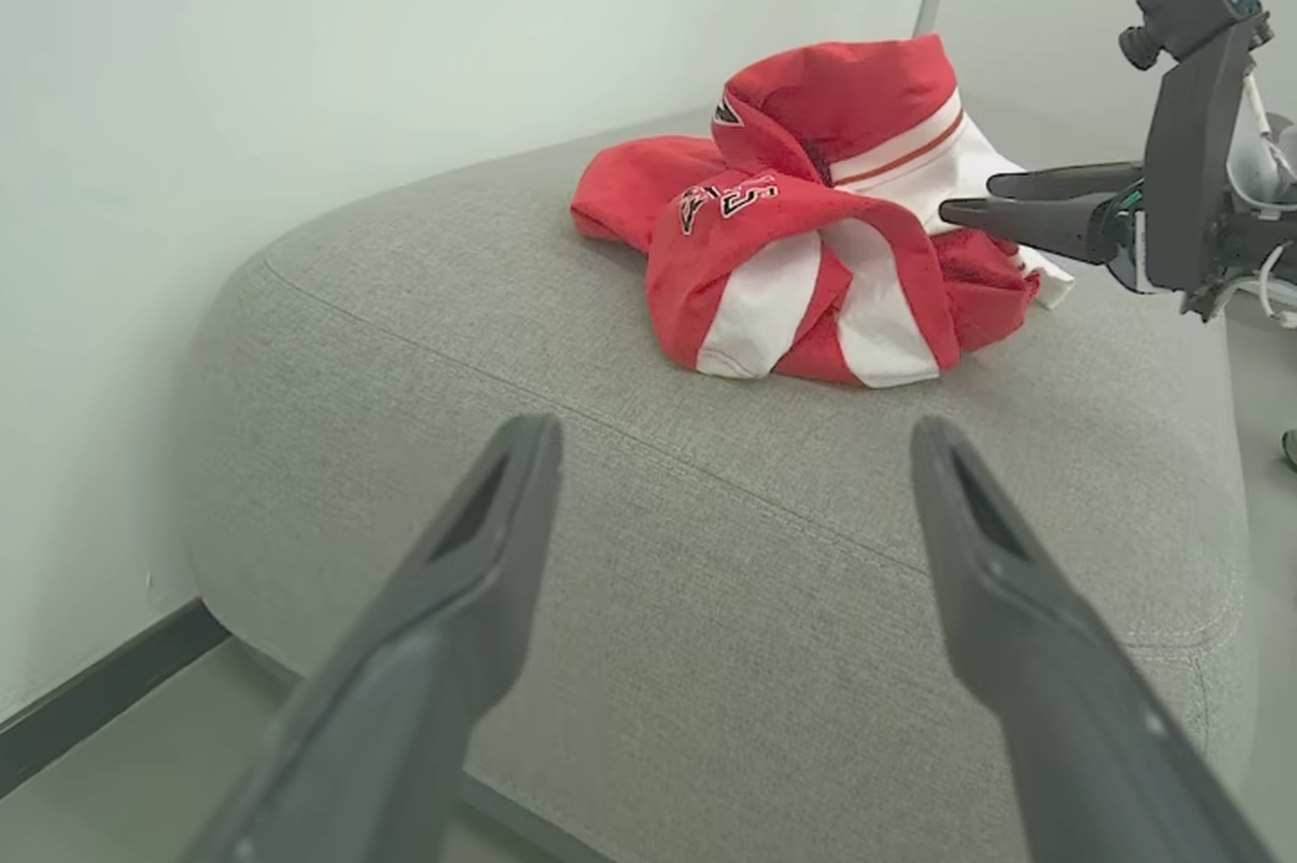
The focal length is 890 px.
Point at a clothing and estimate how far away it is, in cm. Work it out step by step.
Position in the image: (813, 248)
Opposite edges: (654, 331), (985, 140)
Span in pixels = √((985 - 654)² + (331 - 140)²) = 382 px
Physical span ≈ 18.5 cm
Depth = focal length × physical span / span in pixels = 890 × 18.5 / 382 = 43.1 cm
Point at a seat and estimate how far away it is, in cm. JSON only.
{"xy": [434, 282], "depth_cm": 44.6}
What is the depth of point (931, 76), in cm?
39.9
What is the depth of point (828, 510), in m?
0.372
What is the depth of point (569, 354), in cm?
41.6
